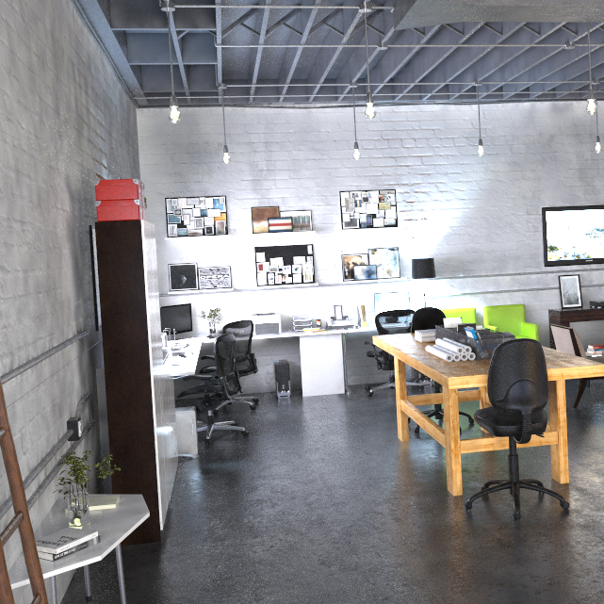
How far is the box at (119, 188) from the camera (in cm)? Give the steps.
Edge pixels: (95, 190), (143, 188)
Physical size: about 30.3 cm
Apparent size = sqrt((143 - 95)^2 + (190 - 188)^2) = 48 px
Focal length: about 840 px
Depth = focal length * physical size / apparent size = 840 * 30.3 / 48 = 530.2 cm
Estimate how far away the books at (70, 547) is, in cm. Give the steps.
Edge pixels: (37, 550), (98, 542)
Physical size: about 27.5 cm
Apparent size = sqrt((98 - 37)^2 + (550 - 542)^2) = 62 px
Depth = focal length * physical size / apparent size = 840 * 27.5 / 62 = 372.6 cm
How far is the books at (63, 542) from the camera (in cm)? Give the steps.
Edge pixels: (37, 551), (97, 531)
Physical size: about 28.3 cm
Apparent size = sqrt((97 - 37)^2 + (551 - 531)^2) = 63 px
Depth = focal length * physical size / apparent size = 840 * 28.3 / 63 = 377.3 cm
